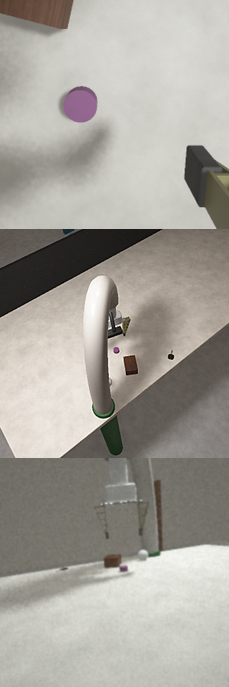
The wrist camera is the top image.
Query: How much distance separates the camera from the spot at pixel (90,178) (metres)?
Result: It's 0.246 m away.
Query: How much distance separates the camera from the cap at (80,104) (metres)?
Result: It's 0.206 m away.
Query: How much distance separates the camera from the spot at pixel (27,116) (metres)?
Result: It's 0.224 m away.
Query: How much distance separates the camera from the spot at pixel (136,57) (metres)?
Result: It's 0.211 m away.
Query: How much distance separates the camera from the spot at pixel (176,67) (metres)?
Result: It's 0.215 m away.
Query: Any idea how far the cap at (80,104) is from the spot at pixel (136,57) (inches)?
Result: It's about 2.4 in.
